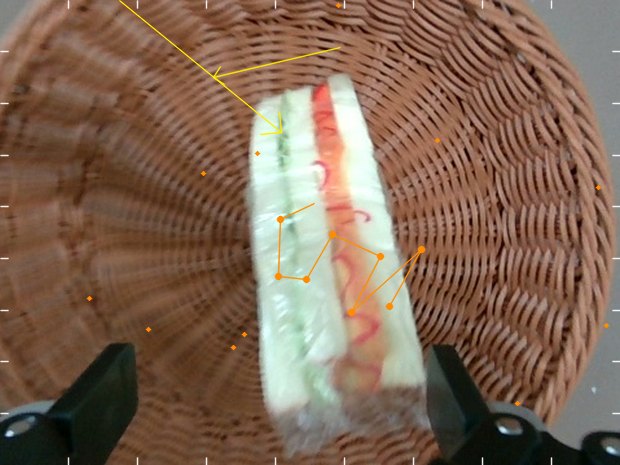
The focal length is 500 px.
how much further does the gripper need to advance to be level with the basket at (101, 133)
10.2 cm.
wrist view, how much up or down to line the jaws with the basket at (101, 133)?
Up 6.6 cm.
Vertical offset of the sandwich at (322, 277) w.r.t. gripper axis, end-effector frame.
Up 2.4 cm.
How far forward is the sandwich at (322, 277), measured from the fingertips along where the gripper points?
0.6 cm.
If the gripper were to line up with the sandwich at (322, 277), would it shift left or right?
Right.
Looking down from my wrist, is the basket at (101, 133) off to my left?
Yes.
